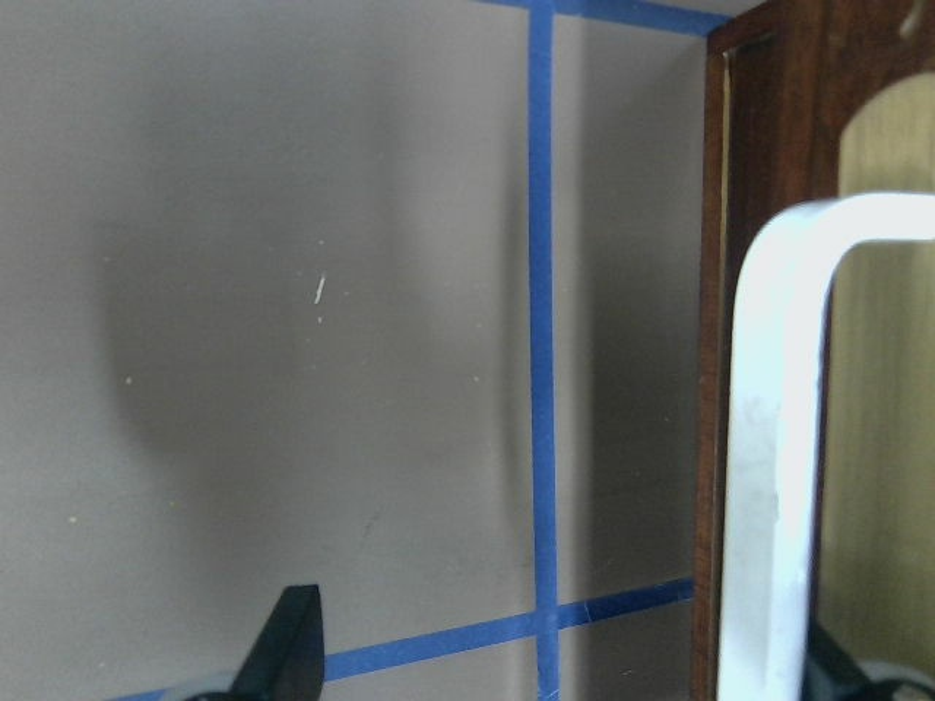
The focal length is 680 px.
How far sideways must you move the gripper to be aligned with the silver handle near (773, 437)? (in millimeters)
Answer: Right 46 mm
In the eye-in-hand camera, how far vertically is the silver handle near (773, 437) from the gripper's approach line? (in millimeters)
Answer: Up 44 mm
